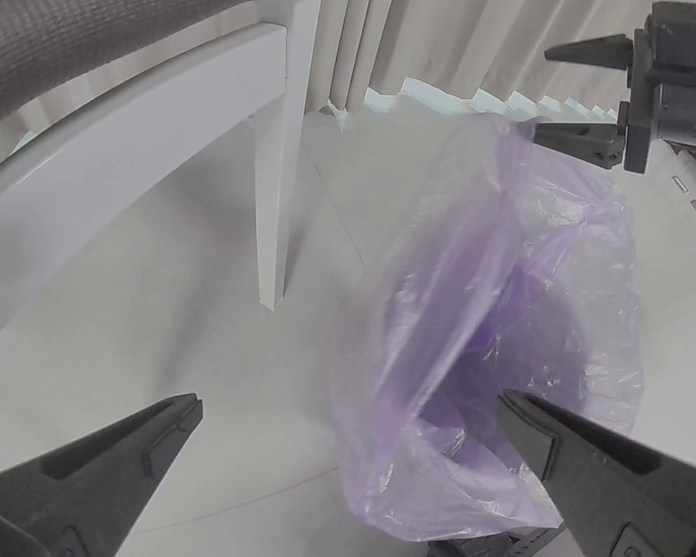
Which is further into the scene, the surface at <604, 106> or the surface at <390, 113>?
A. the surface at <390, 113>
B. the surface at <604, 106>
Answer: B
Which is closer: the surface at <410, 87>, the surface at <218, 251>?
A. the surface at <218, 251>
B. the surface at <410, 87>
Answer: A
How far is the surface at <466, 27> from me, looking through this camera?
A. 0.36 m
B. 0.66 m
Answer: B
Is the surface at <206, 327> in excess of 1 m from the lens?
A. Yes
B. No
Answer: B
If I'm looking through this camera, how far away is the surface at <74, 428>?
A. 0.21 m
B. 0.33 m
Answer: B
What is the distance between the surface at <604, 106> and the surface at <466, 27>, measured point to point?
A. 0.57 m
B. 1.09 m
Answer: B
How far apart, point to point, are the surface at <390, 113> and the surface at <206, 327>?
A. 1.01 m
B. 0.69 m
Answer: B
